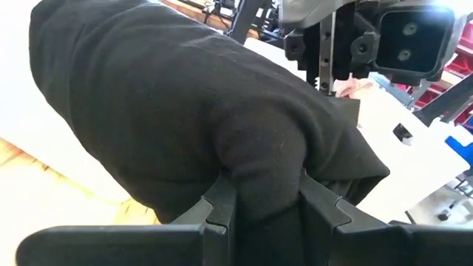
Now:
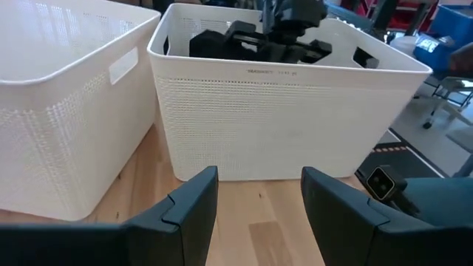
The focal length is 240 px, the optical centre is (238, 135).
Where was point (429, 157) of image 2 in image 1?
hidden
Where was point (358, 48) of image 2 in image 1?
[400, 124]
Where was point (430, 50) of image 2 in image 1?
[464, 144]
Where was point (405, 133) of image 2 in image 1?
[418, 218]
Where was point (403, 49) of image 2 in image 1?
[438, 134]
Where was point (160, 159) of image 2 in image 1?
hidden
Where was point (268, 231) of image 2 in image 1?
out of view
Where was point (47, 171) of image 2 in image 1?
hidden
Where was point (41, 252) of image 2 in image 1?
on the gripper
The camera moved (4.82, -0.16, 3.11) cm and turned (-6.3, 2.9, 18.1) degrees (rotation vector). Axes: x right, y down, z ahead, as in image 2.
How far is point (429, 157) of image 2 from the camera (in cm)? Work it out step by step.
Same point in image 1: hidden, so can't triangulate
Depth ≈ 186.0 cm
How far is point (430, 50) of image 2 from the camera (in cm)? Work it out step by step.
Same point in image 1: (464, 144)
Lens distortion: small
Without the rotation = (464, 144) rotated by (6.3, -2.9, -18.1) degrees = (434, 51)
Parallax in x = 434 − 430 = 4 px, too small to triangulate
Depth ≈ 193.5 cm
